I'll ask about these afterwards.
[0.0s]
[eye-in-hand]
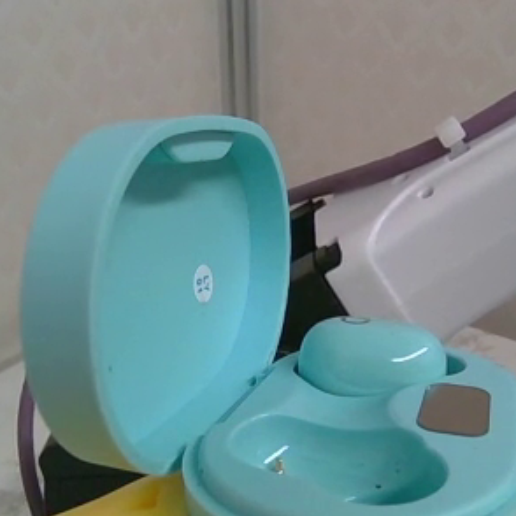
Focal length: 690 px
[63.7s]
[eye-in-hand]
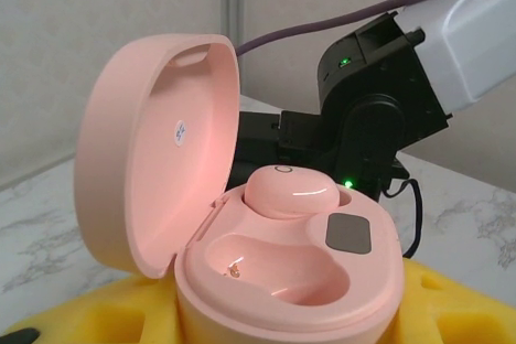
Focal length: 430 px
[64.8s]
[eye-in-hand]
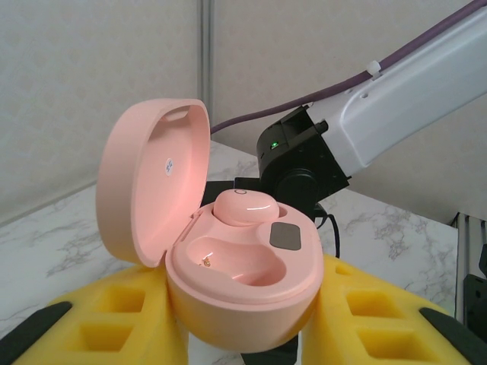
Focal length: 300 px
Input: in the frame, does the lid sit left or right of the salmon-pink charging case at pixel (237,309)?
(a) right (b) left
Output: (b)
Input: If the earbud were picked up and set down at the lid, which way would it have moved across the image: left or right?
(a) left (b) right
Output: (a)
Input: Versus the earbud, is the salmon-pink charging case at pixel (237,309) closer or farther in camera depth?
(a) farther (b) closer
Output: (b)
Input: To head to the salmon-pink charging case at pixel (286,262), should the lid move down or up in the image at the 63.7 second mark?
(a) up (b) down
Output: (b)
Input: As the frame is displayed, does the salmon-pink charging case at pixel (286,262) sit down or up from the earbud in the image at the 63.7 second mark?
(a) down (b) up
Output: (a)
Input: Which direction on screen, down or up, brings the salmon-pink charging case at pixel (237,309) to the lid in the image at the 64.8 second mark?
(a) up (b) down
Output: (a)
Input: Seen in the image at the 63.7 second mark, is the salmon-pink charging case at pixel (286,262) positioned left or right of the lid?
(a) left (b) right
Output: (b)
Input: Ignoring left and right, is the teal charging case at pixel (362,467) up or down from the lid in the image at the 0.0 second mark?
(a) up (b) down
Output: (b)
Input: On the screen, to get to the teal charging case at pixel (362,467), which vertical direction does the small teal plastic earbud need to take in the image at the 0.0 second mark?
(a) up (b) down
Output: (b)
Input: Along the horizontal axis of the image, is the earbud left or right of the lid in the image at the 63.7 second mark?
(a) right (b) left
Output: (a)
